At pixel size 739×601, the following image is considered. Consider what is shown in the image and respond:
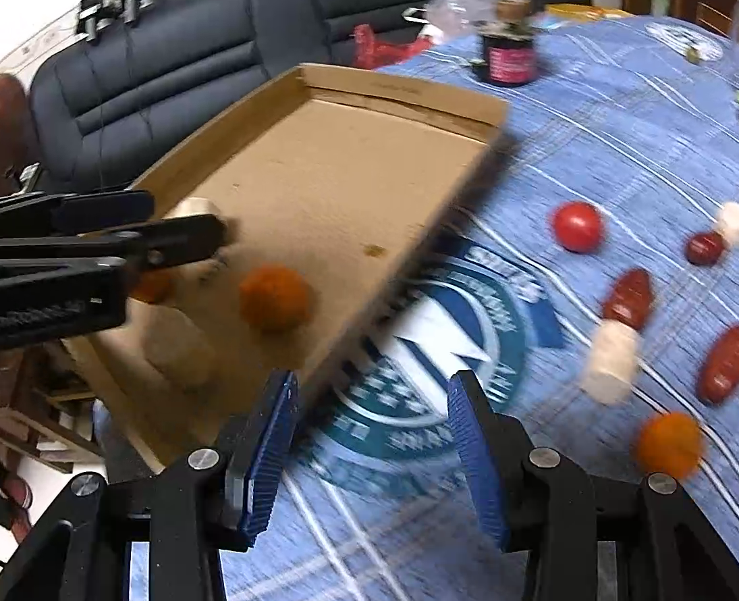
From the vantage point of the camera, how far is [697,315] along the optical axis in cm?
18.0

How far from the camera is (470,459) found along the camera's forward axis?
0.094 meters

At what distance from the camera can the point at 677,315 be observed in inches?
7.25

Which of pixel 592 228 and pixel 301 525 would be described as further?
pixel 592 228

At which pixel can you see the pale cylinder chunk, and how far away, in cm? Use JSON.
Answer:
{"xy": [610, 360], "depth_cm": 15.7}

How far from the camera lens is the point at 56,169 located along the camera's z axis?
1000mm

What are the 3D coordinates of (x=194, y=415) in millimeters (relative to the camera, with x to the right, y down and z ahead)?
(-89, 60, 193)

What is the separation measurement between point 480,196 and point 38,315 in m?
0.250

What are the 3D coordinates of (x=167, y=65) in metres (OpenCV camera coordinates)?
(-0.564, -0.637, 0.913)

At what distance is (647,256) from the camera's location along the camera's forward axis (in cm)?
20.9

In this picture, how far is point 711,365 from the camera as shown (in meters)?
0.148

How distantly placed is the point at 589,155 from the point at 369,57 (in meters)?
0.637

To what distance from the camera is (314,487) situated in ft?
0.566

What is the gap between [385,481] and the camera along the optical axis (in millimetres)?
170

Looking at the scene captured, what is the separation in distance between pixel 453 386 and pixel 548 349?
0.324 ft

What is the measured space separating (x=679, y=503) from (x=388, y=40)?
117.9 cm

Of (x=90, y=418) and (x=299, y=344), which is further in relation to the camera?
(x=90, y=418)

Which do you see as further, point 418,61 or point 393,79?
point 418,61
